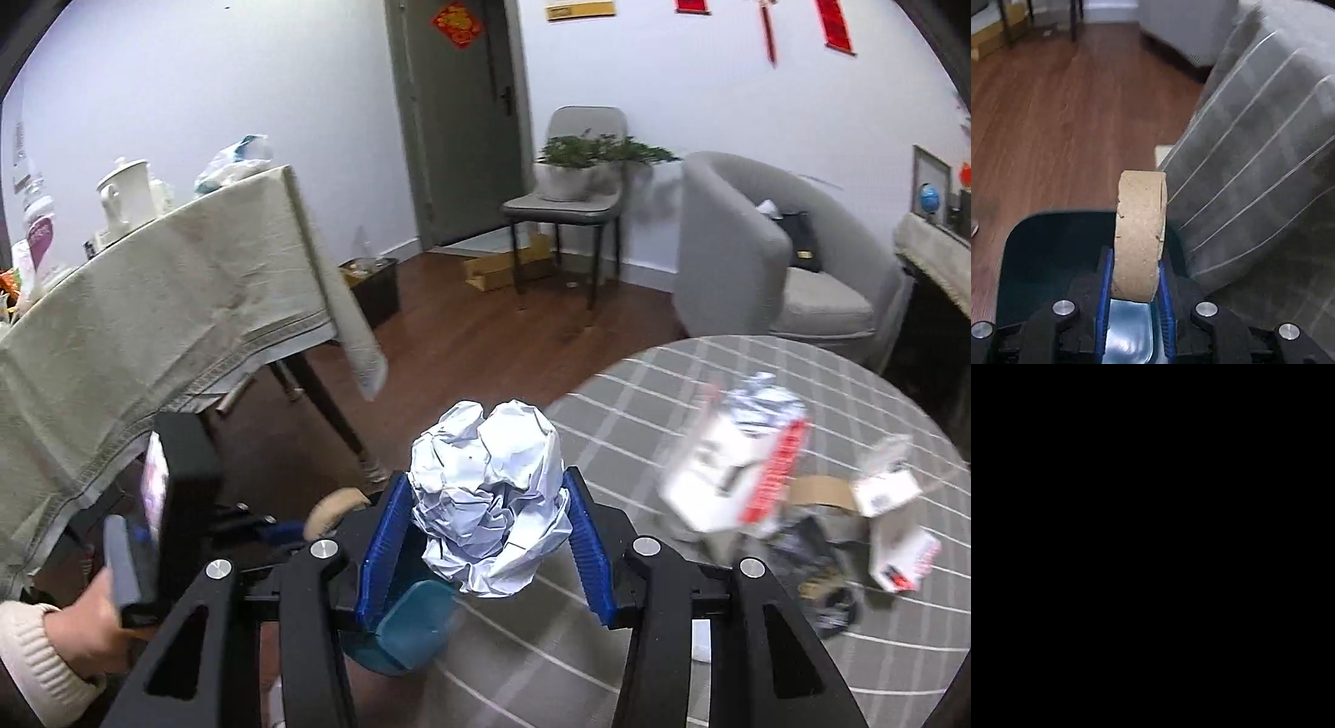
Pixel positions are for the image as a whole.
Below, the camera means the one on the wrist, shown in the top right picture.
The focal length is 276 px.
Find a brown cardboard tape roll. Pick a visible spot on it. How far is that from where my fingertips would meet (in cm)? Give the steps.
Where the fingertips would meet: at (1132, 257), depth ≈ 13.1 cm
Brown cardboard tape roll: at (1139, 235), depth ≈ 10.6 cm
Forward = object depth - fingertip depth = 10.6 - 13.1 = -2.5 cm
Right of the fingertips ≈ 0.3 cm
Down from the fingertips ≈ -1.6 cm
Total distance = √(forward² + right² + down²) = √((-2.5)² + 0.3² + (-1.6)²) = 3.0 cm
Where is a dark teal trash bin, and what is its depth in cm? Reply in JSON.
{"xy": [1037, 270], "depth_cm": 40.1}
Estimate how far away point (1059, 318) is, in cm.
7.2
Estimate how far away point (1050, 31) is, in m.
1.37
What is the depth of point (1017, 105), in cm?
92.7
